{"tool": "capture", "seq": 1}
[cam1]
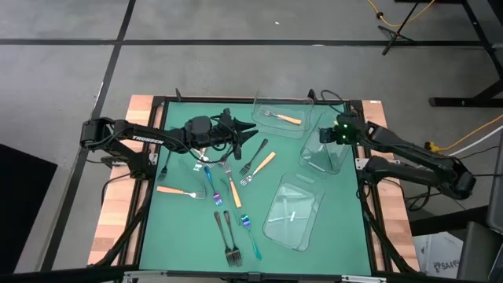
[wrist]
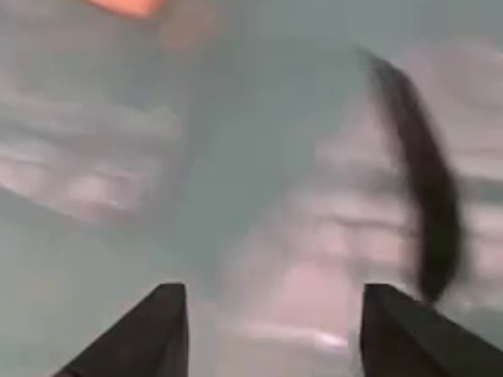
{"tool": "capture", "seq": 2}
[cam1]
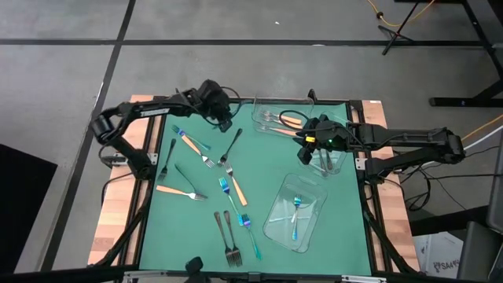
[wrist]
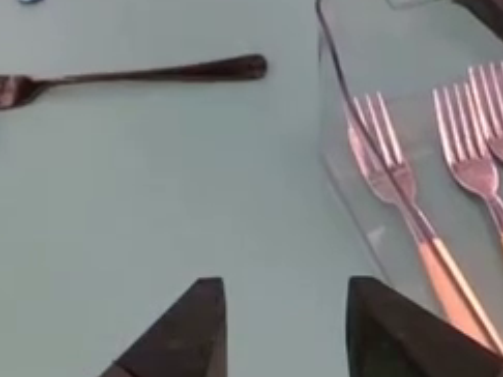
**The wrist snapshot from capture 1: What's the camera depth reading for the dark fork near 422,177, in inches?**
The dark fork near 422,177 lies at roughly 7.6 in from the camera.

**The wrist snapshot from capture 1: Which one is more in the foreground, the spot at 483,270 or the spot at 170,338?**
The nearer to the camera, of the spot at 483,270 and the spot at 170,338, is the spot at 170,338.

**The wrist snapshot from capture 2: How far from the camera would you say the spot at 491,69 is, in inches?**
The camera is separated from the spot at 491,69 by 16.5 in.

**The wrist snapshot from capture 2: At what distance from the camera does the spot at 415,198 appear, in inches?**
Along the camera's viewing axis, the spot at 415,198 is 14.6 in out.

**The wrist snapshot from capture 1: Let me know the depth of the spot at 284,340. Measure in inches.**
The range from the camera to the spot at 284,340 is 7.8 in.

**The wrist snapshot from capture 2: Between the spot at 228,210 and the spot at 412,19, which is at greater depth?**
Given the spot at 228,210 and the spot at 412,19, the farther one from the lens is the spot at 412,19.

